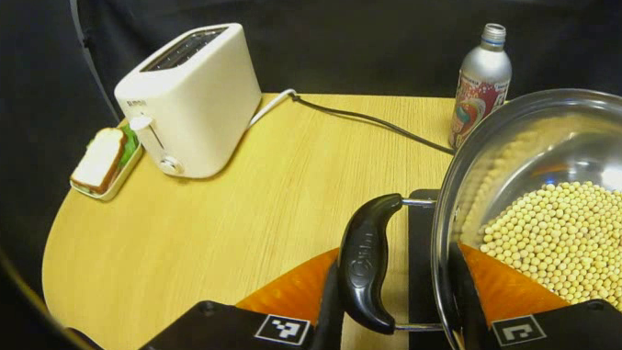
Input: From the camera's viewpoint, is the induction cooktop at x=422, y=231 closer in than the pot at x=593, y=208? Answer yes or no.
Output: no
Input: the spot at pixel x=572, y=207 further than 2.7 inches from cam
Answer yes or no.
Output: yes
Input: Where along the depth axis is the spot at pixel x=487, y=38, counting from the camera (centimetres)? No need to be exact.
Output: Approximately 22 centimetres.
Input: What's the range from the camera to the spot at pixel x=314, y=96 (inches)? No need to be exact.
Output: Looks like 19 inches.
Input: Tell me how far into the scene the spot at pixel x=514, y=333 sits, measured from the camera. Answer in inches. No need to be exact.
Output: Looks like 2 inches.
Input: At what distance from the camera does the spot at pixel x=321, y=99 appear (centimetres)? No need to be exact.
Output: The camera is 47 centimetres from the spot at pixel x=321, y=99.
